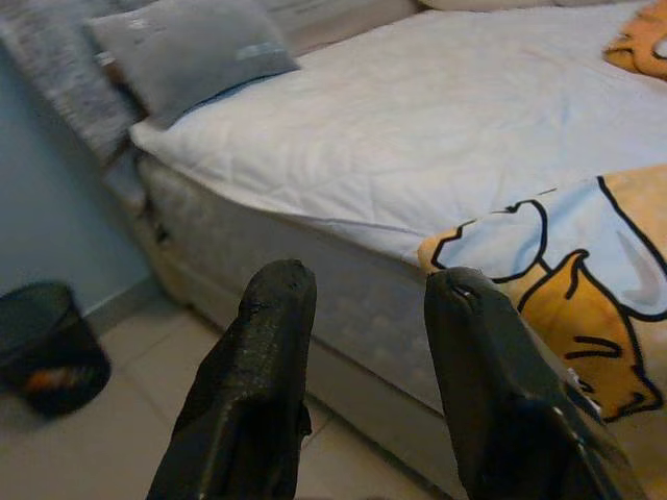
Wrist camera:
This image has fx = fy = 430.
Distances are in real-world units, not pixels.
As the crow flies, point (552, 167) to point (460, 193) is 12.1 centimetres.
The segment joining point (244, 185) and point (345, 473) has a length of 57.3 centimetres.
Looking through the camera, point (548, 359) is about 6.7 centimetres away.
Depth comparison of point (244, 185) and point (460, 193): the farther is point (244, 185).
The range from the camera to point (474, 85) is 79.0 centimetres.
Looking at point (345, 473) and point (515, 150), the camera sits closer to point (515, 150).
